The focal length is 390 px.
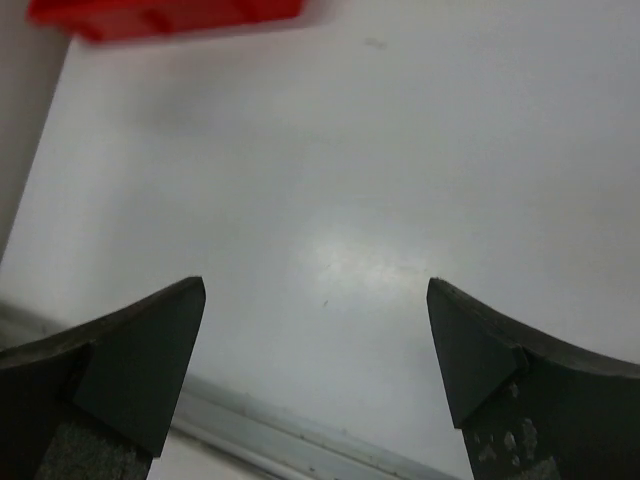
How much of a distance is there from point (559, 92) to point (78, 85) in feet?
2.228

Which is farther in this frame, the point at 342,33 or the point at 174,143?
the point at 174,143

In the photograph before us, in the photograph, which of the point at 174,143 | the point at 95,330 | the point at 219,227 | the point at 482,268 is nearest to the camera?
the point at 95,330

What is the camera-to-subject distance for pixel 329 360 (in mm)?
366

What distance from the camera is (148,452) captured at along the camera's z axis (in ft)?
0.346

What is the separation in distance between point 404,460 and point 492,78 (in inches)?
13.46

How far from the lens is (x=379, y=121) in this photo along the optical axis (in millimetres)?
392

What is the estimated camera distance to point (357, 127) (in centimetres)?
40.1

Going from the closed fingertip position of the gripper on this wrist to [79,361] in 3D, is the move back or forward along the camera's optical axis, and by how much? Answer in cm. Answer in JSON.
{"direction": "back", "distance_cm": 7.3}

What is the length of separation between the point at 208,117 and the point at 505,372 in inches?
19.00

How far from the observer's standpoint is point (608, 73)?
0.315 metres

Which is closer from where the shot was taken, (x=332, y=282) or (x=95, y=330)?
(x=95, y=330)

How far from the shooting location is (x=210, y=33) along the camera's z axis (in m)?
0.518

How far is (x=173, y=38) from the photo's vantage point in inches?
21.57

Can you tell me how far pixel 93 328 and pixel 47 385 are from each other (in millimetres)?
27

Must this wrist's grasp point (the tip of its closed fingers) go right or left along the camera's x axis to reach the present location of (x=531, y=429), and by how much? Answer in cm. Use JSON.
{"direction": "right", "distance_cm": 4.4}

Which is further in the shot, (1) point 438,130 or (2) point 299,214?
(2) point 299,214

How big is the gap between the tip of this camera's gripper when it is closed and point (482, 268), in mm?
222

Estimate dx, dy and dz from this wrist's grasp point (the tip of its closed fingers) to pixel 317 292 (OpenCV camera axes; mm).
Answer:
(-5, 35, 235)

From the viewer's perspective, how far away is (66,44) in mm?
719

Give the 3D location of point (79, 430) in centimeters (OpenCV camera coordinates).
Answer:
(-4.9, 3.8, 7.7)

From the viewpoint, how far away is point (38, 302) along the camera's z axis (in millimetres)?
563

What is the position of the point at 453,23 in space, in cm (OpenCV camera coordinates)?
(12.1, -20.9, 37.9)

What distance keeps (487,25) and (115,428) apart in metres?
0.417

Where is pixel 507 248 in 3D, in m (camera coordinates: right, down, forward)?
(0.147, 0.009, 0.321)

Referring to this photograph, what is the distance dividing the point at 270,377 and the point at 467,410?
1.022 feet

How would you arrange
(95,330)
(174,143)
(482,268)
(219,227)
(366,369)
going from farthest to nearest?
(174,143) → (219,227) → (366,369) → (482,268) → (95,330)
